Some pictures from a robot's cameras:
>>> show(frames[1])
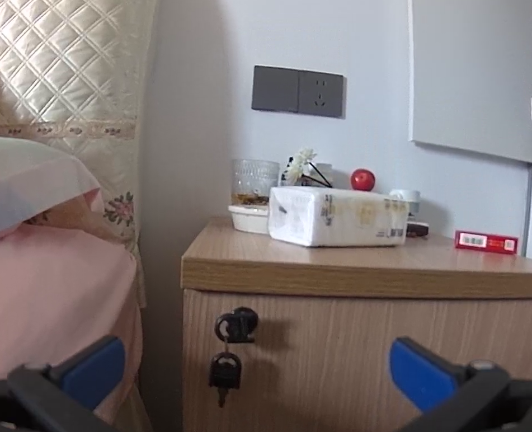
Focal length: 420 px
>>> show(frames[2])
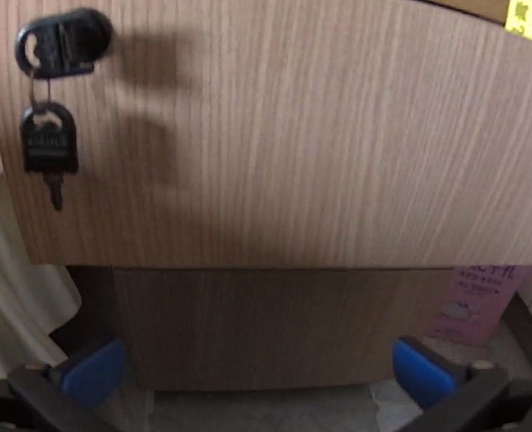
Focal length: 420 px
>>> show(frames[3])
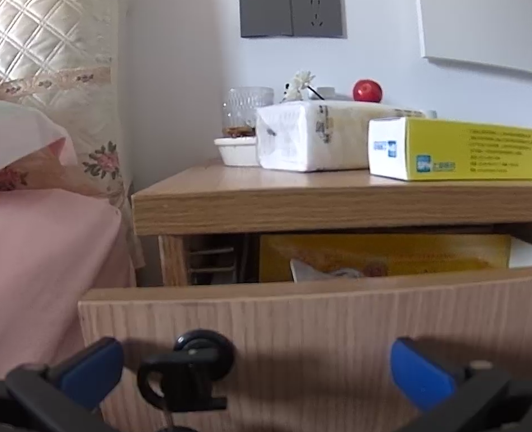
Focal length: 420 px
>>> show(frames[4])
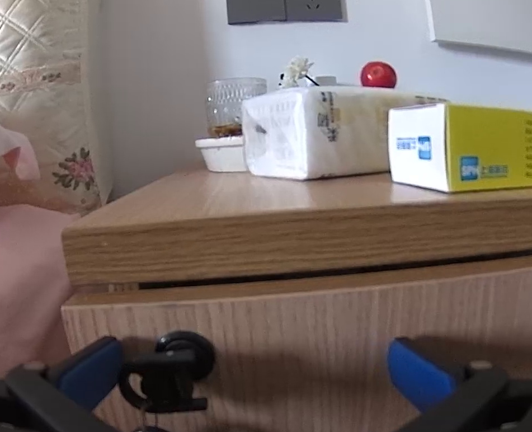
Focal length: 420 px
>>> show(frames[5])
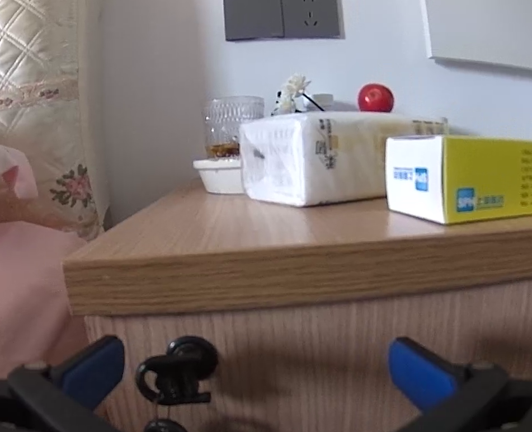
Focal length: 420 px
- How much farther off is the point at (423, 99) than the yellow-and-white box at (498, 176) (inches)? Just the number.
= 16.4
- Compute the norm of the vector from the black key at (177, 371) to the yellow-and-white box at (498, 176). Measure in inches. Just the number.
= 6.7
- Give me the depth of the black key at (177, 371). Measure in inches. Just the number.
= 6.0
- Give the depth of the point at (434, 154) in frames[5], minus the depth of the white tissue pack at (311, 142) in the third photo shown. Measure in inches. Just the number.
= -5.3
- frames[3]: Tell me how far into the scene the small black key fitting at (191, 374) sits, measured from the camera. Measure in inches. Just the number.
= 5.0
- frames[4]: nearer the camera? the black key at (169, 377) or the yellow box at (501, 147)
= black key
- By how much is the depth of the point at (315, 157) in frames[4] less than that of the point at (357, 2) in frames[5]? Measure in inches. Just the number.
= 12.9
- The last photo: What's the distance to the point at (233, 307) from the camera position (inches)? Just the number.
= 6.3
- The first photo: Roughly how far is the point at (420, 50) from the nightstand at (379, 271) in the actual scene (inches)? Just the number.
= 23.9
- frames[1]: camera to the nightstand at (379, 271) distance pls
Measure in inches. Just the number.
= 12.2
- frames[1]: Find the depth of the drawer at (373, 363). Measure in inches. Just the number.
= 12.9
